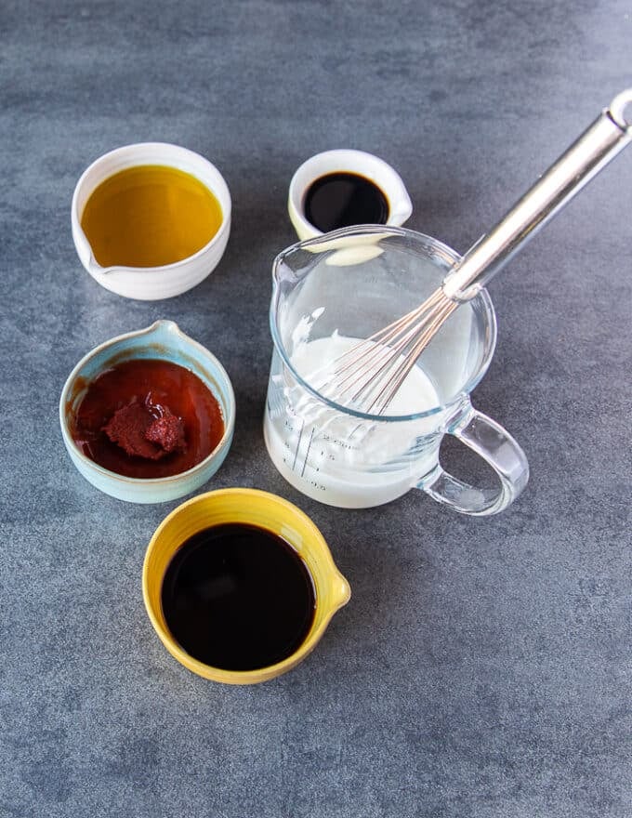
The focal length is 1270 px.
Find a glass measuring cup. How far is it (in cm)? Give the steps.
Pixel: (423, 404)
Opposite edges: (322, 237), (459, 510)
Size in the image = √((459 − 322)² + (510 − 237)²) = 305 px
Physical size ≈ 15.2 cm
Distance = focal length × physical size / size in the image = 1270 × 15.2 / 305 = 63.3 cm
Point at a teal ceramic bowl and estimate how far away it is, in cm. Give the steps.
Pixel: (167, 350)
Opposite edges: (136, 501), (162, 321)
Size in the image = √((162 − 136)² + (501 − 321)²) = 182 px
Physical size ≈ 9.3 cm
Distance = focal length × physical size / size in the image = 1270 × 9.3 / 182 = 64.9 cm
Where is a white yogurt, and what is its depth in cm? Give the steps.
Pixel: (346, 438)
Opposite edges: (266, 406), (435, 466)
Size in the image = √((435 − 266)² + (466 − 406)²) = 179 px
Physical size ≈ 8.9 cm
Distance = focal length × physical size / size in the image = 1270 × 8.9 / 179 = 63.1 cm
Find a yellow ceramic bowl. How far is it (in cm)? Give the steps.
Pixel: (254, 516)
Opposite edges: (150, 542), (348, 598)
Size in the image = √((348 − 150)² + (598 − 542)²) = 206 px
Physical size ≈ 10.0 cm
Distance = focal length × physical size / size in the image = 1270 × 10.0 / 206 = 61.7 cm
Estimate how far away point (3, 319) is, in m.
0.696
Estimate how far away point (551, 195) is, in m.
0.514
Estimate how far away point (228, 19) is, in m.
0.806
